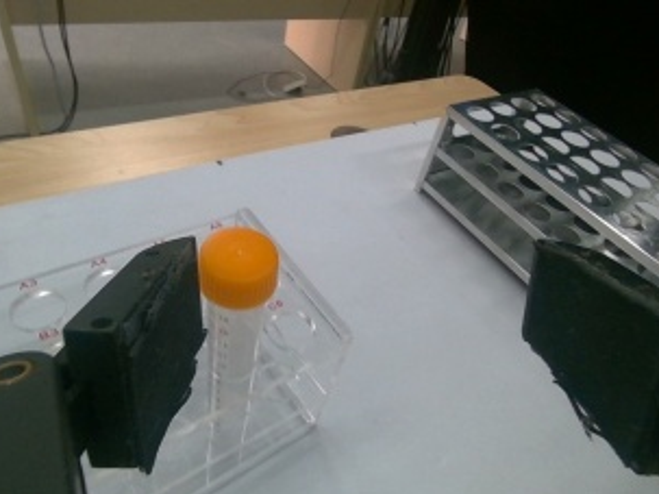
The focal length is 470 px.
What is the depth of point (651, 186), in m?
0.287
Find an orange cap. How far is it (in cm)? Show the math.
Location: (240, 260)
Edges: (238, 227), (238, 307)
Apparent size = 307 - 227 = 80 px
Physical size ≈ 2.2 cm
Distance from the camera = focal length * physical size / apparent size = 470 * 2.2 / 80 = 12.9 cm
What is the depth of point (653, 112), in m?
0.936
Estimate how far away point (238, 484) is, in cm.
19.9
